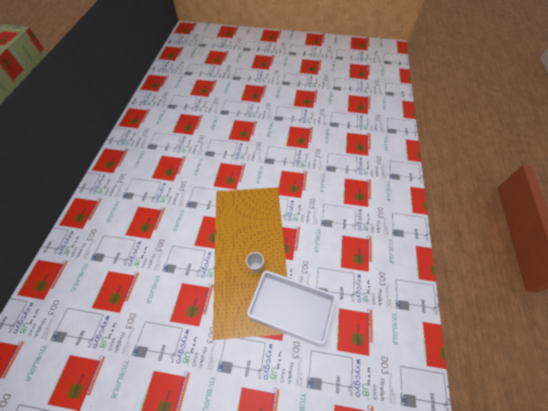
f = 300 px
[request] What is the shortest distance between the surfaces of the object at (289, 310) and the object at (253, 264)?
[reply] ~13 millimeters
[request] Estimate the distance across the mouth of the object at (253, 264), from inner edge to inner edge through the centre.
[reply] ~42 millimeters
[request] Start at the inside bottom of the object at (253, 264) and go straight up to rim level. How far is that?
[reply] ~54 millimeters
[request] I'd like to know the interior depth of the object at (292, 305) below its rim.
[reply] ~44 millimeters
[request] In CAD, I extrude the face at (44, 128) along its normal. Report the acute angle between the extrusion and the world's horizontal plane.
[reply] ~0°
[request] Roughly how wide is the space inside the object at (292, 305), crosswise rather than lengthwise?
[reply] ~113 millimeters
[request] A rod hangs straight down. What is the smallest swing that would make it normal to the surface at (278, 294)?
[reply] ~0°
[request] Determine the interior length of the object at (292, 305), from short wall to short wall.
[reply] ~185 millimeters
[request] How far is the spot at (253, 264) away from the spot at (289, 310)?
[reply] ~158 millimeters
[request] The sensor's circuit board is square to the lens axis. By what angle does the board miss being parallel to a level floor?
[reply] ~31°
